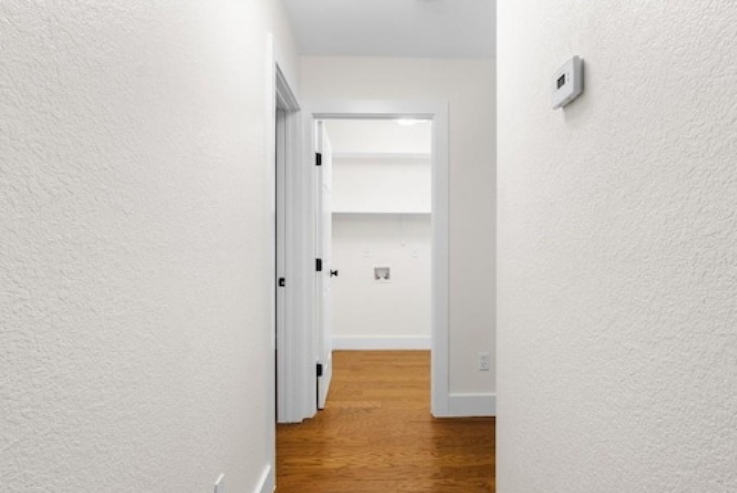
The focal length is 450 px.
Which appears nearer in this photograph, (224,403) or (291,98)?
(224,403)

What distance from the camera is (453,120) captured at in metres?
2.87

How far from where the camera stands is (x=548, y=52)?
1.08 m

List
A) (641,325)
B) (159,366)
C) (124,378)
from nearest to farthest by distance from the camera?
(641,325) < (124,378) < (159,366)

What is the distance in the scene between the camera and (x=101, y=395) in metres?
0.75

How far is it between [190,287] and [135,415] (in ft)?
1.16

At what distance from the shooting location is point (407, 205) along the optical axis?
487 centimetres

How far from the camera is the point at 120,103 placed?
2.67 feet

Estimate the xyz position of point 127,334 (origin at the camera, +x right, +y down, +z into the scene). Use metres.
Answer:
(-0.44, 0.16, 0.83)

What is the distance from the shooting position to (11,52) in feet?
1.87

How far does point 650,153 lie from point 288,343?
233 centimetres

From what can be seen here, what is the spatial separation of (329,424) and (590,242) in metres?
2.22

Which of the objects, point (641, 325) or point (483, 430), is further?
point (483, 430)

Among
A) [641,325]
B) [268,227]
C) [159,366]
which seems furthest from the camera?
[268,227]

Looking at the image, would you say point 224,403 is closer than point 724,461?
No

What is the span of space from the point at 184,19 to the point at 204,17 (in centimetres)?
15

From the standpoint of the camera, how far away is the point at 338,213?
4.84 meters

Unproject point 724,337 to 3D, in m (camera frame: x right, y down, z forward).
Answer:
(0.42, 0.11, 0.52)

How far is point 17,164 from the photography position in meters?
0.58

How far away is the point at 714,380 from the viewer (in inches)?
21.2

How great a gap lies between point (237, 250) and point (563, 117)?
106cm

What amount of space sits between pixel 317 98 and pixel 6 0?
2.34 metres

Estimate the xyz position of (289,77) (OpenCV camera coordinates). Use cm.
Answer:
(-42, -90, 244)
